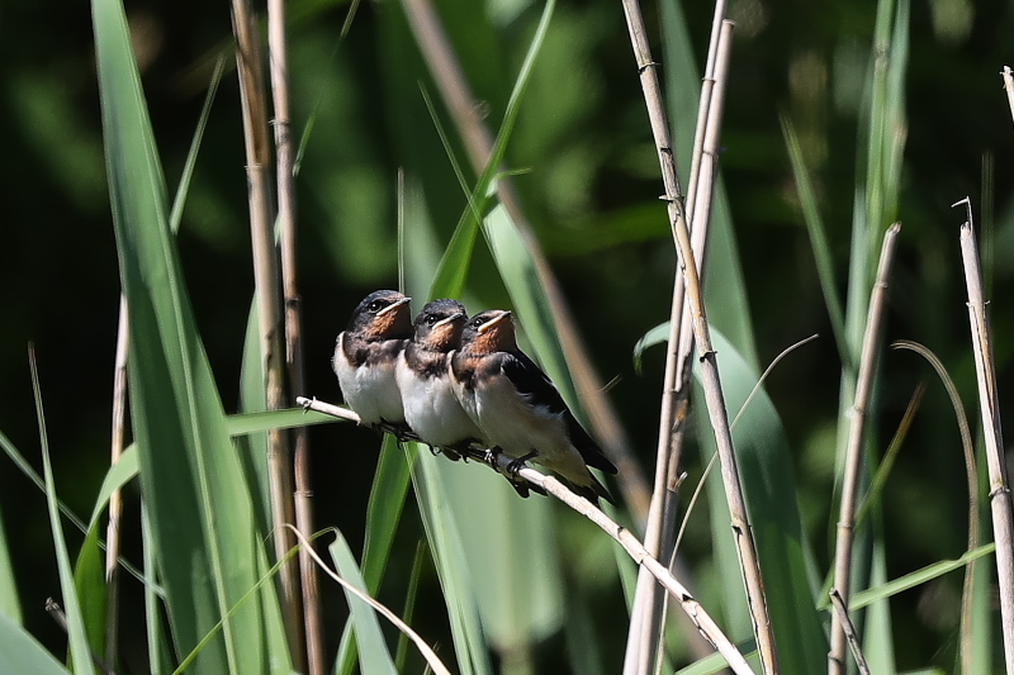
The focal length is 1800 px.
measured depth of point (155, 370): 83.0 centimeters
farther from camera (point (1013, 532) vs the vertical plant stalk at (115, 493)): The vertical plant stalk at (115, 493)
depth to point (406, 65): 94.3 centimeters
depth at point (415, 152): 94.0 centimeters
